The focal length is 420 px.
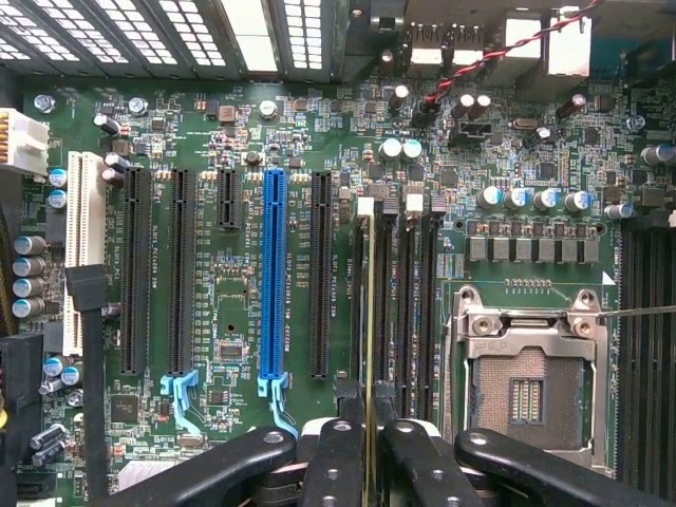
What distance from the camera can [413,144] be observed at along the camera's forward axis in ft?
0.603

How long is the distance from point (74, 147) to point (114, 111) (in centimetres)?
2.4

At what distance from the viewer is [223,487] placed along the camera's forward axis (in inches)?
3.30

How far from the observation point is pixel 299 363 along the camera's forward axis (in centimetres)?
19.0

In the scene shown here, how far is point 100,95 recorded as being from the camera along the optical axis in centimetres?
18.8

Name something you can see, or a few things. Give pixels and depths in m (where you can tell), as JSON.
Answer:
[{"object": "motherboard", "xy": [244, 307], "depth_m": 0.189}, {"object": "open CPU socket", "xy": [526, 386], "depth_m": 0.189}, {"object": "ram", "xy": [370, 397]}]

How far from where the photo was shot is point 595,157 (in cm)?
19.4

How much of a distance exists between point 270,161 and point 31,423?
15.6cm

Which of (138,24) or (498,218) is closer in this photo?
(138,24)

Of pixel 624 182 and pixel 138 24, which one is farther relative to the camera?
pixel 624 182

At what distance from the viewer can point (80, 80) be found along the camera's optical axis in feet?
0.615

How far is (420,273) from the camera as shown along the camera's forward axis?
19.0cm

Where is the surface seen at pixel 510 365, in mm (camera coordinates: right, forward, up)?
(79, 189, -49)

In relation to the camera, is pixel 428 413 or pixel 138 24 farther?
pixel 428 413

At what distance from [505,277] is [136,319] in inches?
6.55

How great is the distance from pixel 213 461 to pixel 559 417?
0.166 meters

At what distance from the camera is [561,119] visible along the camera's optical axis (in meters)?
0.194

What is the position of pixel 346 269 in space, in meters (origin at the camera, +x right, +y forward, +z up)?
(0.005, 0.190, -0.005)
